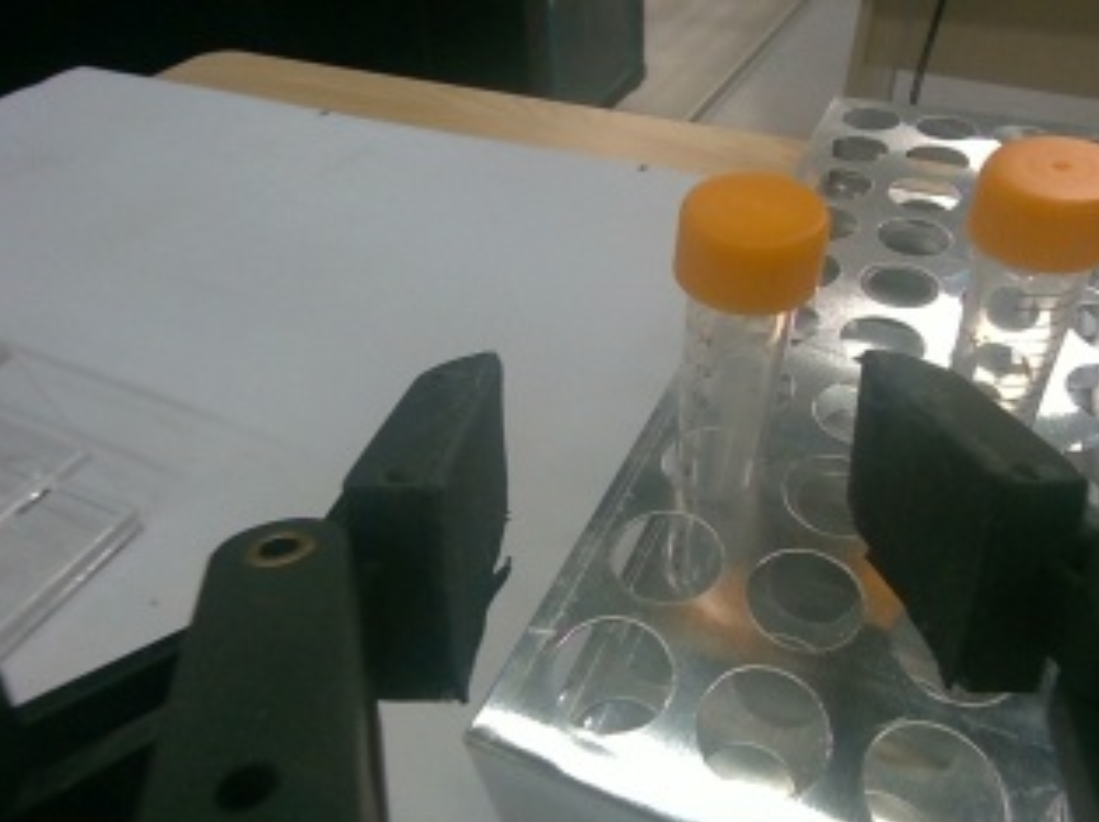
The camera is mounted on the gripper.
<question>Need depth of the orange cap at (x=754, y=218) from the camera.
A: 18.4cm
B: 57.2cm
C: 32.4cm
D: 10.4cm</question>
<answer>D</answer>
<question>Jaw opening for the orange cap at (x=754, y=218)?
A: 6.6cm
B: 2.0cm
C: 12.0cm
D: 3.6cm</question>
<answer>B</answer>
